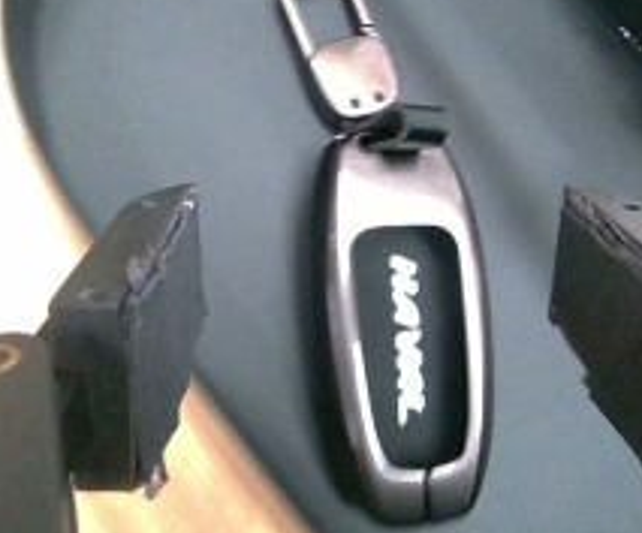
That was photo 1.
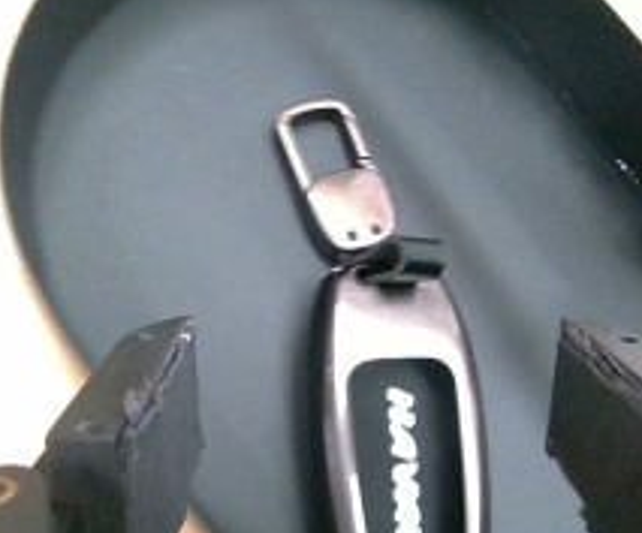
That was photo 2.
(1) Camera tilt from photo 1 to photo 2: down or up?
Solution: up
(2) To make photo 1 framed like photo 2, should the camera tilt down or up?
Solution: up
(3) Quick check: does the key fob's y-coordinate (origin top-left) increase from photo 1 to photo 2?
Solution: yes
